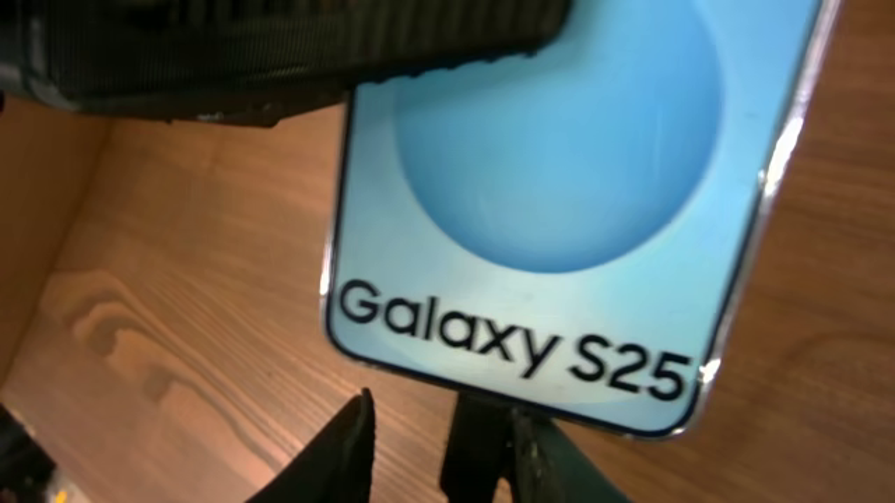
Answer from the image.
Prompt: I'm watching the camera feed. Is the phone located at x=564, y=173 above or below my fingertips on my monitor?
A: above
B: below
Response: A

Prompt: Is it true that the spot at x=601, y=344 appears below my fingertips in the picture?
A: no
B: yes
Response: A

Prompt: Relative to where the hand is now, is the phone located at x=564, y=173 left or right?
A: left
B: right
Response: B

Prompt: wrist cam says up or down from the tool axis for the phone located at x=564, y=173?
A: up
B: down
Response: A

